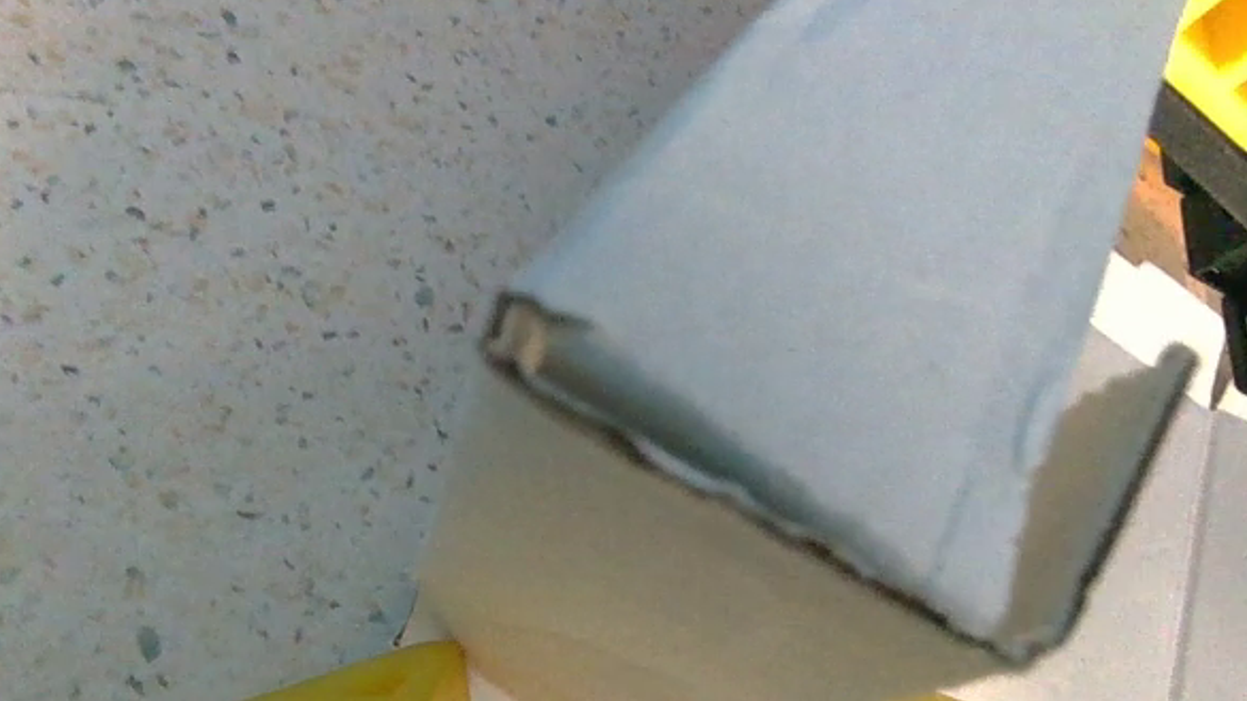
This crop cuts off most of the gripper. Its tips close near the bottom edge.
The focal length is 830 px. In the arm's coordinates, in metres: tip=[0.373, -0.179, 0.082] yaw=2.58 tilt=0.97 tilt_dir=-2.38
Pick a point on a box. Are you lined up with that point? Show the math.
Box: pixel (808, 365)
Going straight down, the gripper lands at: (605, 689)
Offset right in the image ~ -0.010 m (measured in the arm's xy plane; from this camera angle, the point appears right of the landing spot)
Offset up in the image ~ 0.009 m
Image right, in the arm's axes = (cos(yaw), sin(yaw)) = (cos(2.58), sin(2.58)) = (-0.846, 0.533)
Image up, in the arm's axes = (-sin(yaw), cos(yaw)) = (-0.533, -0.846)
Move = offset right * image right + offset up * image up = -0.010 * (-0.846, 0.533) + 0.009 * (-0.533, -0.846) = (0.004, -0.013) m
Goal = tip + move = (0.373, -0.179) + (0.004, -0.013) = (0.377, -0.192) m
Length of the move = sqrt(0.004**2 + (-0.013)**2) = 0.014 m
Lined up (within 0.02 m)? 0.014 < 0.02, so yes
